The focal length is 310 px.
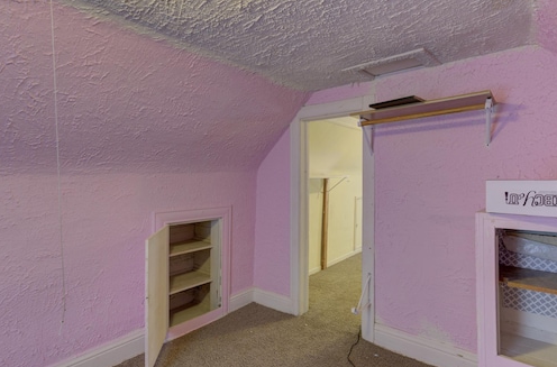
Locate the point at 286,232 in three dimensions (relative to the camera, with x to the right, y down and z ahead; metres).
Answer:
(0.07, 0.44, 2.78)

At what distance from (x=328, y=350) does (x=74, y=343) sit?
5.24ft

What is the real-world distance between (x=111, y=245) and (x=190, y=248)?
669mm

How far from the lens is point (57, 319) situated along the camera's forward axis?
1.77 metres

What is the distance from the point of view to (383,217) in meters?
2.21

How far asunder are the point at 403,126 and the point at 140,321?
2254 mm

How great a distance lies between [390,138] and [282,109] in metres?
0.86

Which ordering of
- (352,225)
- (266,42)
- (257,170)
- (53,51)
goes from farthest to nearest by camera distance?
1. (352,225)
2. (257,170)
3. (266,42)
4. (53,51)

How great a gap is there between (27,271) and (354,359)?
79.0 inches

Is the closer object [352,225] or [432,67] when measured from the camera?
[432,67]

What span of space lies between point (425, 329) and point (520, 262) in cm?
81

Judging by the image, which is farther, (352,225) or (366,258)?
(352,225)

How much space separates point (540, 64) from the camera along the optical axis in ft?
5.41

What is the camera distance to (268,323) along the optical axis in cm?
255

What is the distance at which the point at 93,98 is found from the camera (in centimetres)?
153

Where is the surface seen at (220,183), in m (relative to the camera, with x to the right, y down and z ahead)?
(-0.50, 0.00, 2.68)

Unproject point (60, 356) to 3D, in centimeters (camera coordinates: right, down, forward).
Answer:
(-125, 99, 178)

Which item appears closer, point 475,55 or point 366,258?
point 475,55

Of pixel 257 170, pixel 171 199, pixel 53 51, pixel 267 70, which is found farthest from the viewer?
pixel 257 170

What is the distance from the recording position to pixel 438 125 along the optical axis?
1.98 meters

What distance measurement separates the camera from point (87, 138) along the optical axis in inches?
66.5

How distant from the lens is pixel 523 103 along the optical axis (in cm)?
171

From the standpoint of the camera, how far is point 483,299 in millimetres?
1308
